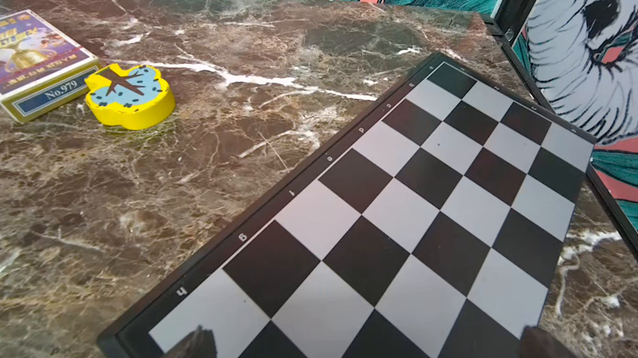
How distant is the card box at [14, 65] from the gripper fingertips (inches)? 11.0
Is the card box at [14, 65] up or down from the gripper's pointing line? up
